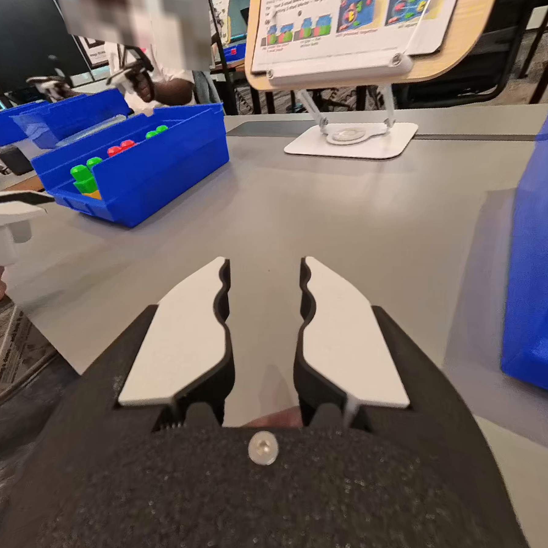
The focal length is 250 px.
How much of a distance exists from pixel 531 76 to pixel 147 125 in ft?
13.668

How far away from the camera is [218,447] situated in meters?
0.048

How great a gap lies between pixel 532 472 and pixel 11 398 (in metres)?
0.474

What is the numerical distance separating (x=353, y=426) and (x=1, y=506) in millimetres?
312

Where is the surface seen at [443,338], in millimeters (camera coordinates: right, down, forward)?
(129, 50, 191)

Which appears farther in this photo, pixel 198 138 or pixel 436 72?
pixel 198 138

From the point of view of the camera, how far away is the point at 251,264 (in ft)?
0.944

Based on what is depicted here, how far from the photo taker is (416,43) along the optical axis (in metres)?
0.309

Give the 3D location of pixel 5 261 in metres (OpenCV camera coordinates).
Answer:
(-0.274, -0.012, 0.242)

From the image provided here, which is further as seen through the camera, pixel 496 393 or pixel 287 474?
pixel 496 393

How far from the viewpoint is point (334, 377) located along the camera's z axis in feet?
0.220

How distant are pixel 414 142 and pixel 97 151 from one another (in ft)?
1.969

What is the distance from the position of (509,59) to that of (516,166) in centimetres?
152.6

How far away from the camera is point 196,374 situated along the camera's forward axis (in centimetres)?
6.6

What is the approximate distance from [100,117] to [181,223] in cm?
78.6

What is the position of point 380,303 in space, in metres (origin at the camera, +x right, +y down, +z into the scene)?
(0.094, 0.027, 0.222)

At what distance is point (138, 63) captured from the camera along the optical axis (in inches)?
29.50

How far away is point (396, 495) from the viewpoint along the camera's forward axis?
4.3cm

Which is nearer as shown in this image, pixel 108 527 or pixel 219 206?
pixel 108 527

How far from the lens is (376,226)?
300mm

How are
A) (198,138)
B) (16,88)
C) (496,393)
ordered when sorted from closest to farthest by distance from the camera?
1. (496,393)
2. (198,138)
3. (16,88)

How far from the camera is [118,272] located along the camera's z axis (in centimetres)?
31.7

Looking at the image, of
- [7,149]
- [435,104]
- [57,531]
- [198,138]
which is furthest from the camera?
[435,104]
